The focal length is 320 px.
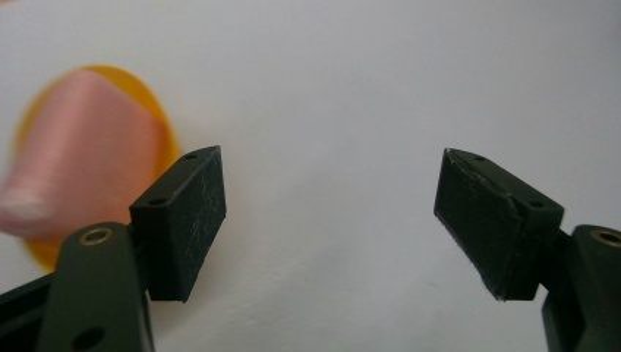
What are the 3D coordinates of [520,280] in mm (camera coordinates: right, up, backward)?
(51, -25, -75)

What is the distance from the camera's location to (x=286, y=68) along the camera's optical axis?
26.1 cm

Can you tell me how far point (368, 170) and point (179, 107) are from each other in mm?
144

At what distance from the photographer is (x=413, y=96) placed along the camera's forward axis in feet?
0.849

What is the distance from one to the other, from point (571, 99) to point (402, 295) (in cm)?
24.2

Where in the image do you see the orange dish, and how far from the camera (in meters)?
(79, 157), 0.121 meters

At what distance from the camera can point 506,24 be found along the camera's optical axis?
0.319 metres

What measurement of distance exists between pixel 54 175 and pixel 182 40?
0.634ft

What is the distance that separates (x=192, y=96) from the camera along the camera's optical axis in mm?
238

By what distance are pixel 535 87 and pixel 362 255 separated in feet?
0.749

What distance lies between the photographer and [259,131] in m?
0.228

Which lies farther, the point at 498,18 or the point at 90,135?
the point at 498,18

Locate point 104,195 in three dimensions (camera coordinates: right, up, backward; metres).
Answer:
(-0.082, -0.008, -0.126)

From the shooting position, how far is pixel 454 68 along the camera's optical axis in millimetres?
281

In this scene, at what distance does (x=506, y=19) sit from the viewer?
322 millimetres

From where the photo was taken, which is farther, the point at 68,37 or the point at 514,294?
the point at 68,37

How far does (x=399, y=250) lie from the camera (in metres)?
0.193

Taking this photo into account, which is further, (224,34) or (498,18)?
(498,18)
